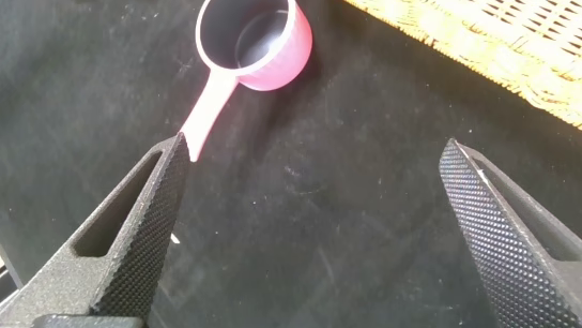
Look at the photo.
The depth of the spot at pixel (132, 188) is 0.099m.
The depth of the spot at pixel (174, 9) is 0.374m.
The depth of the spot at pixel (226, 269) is 0.307m.
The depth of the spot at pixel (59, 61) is 0.437m.
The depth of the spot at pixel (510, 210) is 0.090m.
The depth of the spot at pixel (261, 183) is 0.305m.
